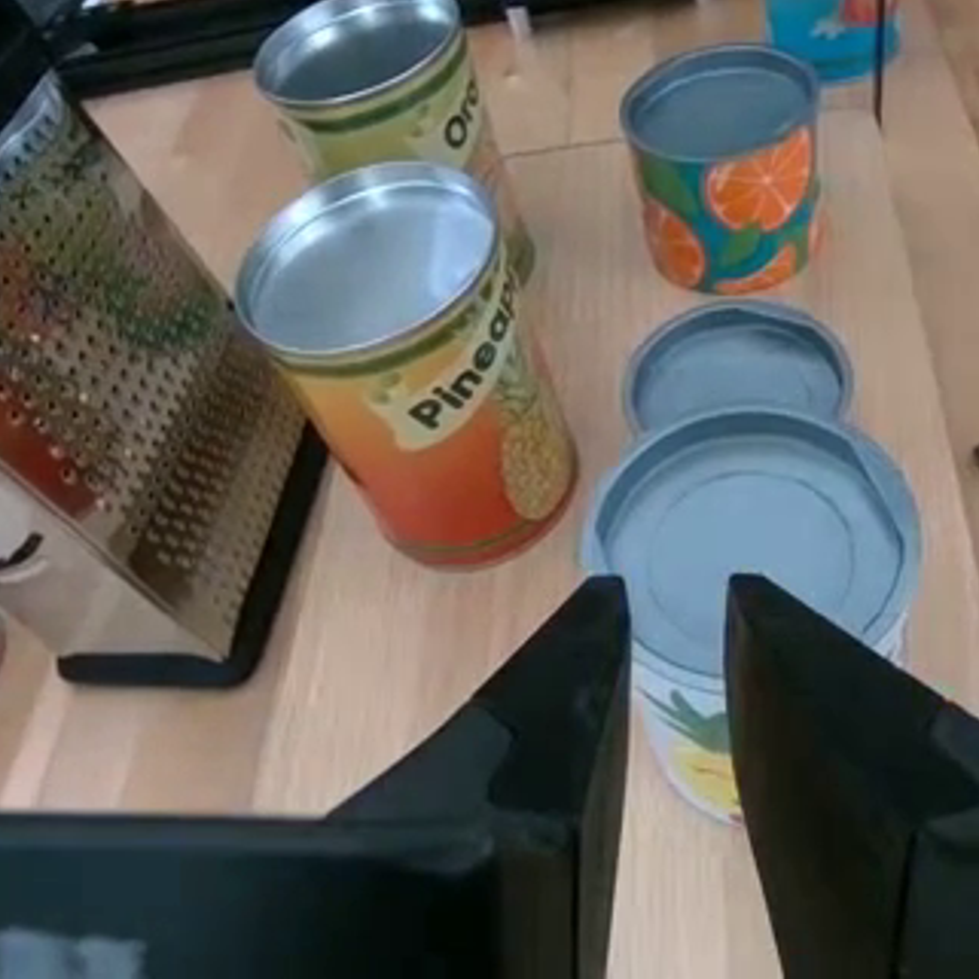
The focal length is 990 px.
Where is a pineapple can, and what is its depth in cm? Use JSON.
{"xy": [394, 349], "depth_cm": 22.5}
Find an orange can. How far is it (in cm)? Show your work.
Location: (721, 163)
Endpoints: (635, 169), (815, 169)
Size in the image = 815 − 635 = 180 px
True size ≈ 5.8 cm
Distance = focal length × true size ÷ size in the image = 990 × 5.8 ÷ 180 = 31.9 cm
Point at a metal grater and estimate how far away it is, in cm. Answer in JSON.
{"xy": [99, 352], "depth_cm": 29.3}
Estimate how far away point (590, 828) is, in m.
0.06
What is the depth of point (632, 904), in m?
0.23
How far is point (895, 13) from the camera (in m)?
0.49
